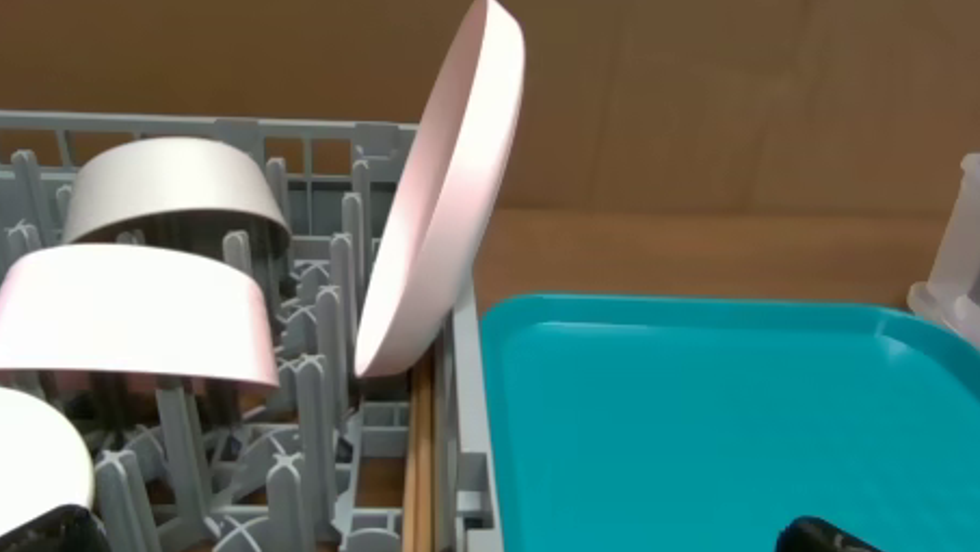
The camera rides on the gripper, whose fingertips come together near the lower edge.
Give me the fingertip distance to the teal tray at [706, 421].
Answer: roughly 31.5 centimeters
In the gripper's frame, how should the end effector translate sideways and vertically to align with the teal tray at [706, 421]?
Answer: right: 14.2 centimeters / down: 15.2 centimeters
